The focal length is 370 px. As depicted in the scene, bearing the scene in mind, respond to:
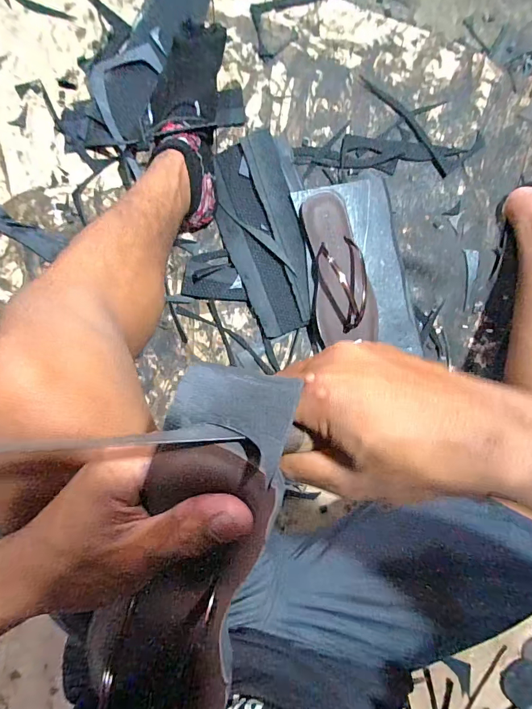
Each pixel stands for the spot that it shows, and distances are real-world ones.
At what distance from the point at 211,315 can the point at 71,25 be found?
453 mm

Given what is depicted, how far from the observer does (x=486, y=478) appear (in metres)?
0.158

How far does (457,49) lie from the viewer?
561mm

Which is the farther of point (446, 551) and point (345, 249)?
point (345, 249)

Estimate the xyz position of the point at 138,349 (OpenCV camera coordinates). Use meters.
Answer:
(-0.111, -0.004, 0.326)

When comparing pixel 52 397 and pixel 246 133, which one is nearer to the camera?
pixel 52 397

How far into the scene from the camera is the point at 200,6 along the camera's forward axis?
539mm

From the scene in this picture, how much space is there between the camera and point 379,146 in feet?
1.833

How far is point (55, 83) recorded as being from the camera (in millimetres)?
529

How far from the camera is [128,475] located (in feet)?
0.607

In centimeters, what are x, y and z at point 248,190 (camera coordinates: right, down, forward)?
(-2.6, -23.7, 53.9)

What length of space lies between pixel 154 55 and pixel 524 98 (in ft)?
1.784

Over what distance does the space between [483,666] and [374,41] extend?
37.42 inches

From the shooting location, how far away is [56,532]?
18.1 centimetres

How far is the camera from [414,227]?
0.565 metres

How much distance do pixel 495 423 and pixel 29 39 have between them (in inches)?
28.87

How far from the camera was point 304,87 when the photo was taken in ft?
1.812

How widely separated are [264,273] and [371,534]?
0.362 m

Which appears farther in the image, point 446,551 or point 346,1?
point 346,1

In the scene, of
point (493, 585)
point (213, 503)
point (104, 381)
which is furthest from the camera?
point (493, 585)

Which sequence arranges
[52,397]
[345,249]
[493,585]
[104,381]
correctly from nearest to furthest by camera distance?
[52,397] → [104,381] → [493,585] → [345,249]

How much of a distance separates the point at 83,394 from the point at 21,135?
0.512 m

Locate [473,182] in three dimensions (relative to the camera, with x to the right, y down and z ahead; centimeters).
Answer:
(31.1, -25.8, 56.0)
